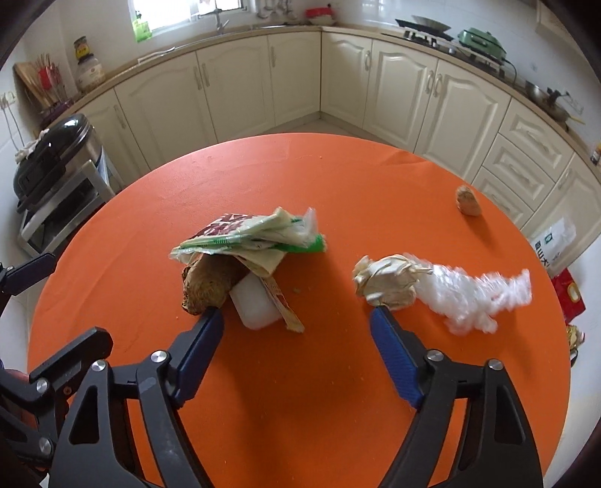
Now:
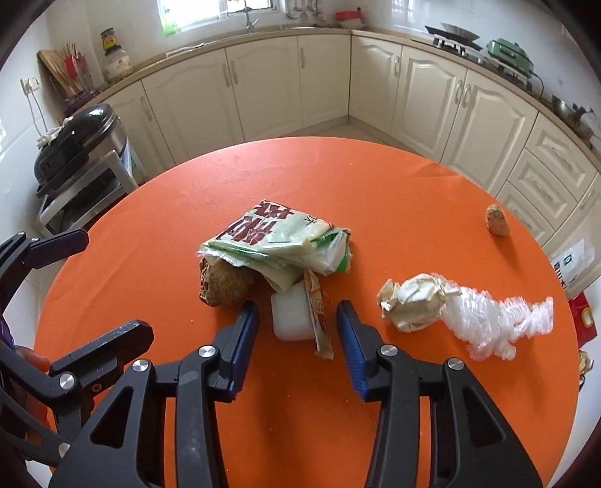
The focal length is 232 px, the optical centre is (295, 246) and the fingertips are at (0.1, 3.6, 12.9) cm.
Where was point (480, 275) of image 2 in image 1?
[454, 253]
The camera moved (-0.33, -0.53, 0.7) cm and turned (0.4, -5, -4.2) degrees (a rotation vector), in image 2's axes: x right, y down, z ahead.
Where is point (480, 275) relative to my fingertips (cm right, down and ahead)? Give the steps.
Match in image 1: (454, 253)
Lens distortion: too large to triangulate
Estimated depth ≈ 13.0 cm
Right of the camera ≈ 13.8 cm
Down from the camera ≈ 2.1 cm
Offset = (right, down, depth) - fingertips = (13.8, 2.1, 13.0) - (0.1, 3.6, 12.9) = (13.7, -1.5, 0.1) cm
Would closing now pinch that exact spot? no
